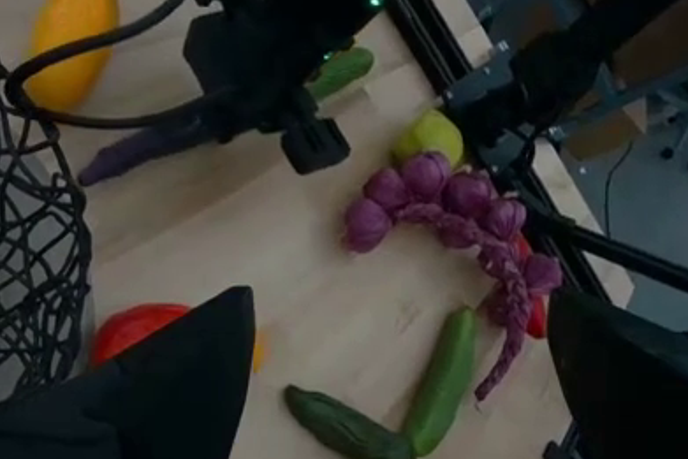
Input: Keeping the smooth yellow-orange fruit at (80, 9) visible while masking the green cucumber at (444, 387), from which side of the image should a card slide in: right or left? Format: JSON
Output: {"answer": "right"}
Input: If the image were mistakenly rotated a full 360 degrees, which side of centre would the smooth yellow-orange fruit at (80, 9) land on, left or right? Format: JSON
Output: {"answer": "left"}
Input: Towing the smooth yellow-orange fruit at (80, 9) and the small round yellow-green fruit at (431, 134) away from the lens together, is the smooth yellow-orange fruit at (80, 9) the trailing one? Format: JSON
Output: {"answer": "yes"}
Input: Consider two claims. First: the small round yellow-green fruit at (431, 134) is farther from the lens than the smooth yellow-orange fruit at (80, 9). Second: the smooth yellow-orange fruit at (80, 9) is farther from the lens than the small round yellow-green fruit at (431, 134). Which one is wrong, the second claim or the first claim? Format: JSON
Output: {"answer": "the second claim"}
